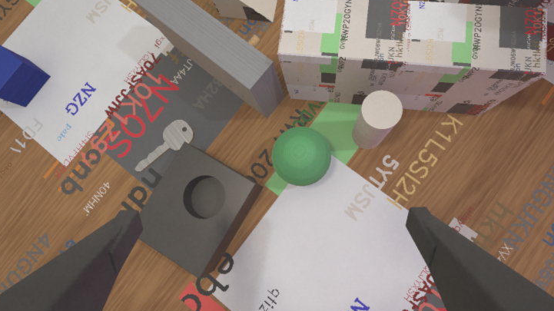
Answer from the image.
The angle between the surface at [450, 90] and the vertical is 0°.
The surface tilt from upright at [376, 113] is 90°.
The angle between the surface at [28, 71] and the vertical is 0°.
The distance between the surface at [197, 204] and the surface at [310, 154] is 93mm.
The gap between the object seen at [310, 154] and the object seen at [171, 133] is 72mm.
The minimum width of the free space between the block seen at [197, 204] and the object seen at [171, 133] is 9mm.
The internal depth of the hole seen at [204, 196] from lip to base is 14mm.
